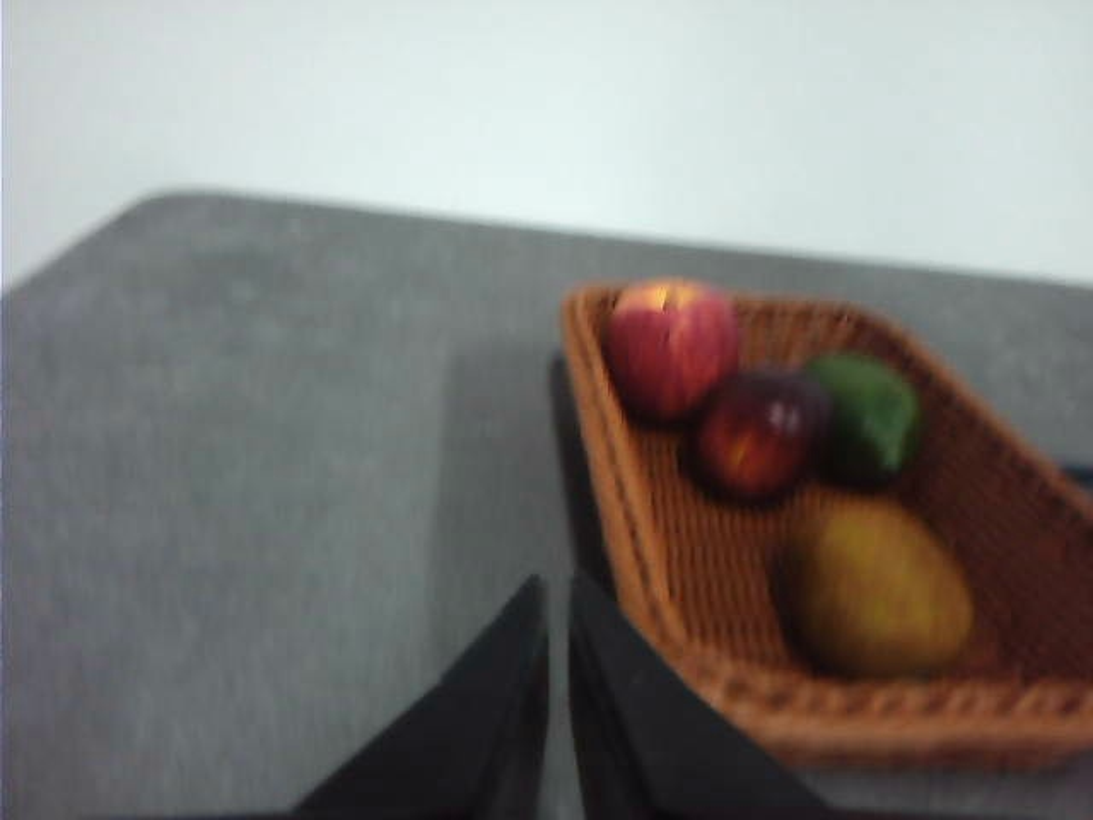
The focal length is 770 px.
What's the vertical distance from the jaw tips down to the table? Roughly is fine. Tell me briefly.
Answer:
The tips are 13 centimetres up.
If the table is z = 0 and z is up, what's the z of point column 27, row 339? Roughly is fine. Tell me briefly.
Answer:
Its height is 0 centimetres.
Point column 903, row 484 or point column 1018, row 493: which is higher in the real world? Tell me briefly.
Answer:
It's point column 1018, row 493.
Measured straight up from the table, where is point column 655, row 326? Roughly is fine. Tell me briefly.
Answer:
Its height is 7 centimetres.
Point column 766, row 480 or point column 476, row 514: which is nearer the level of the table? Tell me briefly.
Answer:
It's point column 476, row 514.
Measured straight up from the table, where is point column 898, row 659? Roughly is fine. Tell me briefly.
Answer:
Its height is 4 centimetres.
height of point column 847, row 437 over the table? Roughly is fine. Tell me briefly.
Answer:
It's 4 centimetres up.
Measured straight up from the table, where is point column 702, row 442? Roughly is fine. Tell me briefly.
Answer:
Its height is 4 centimetres.
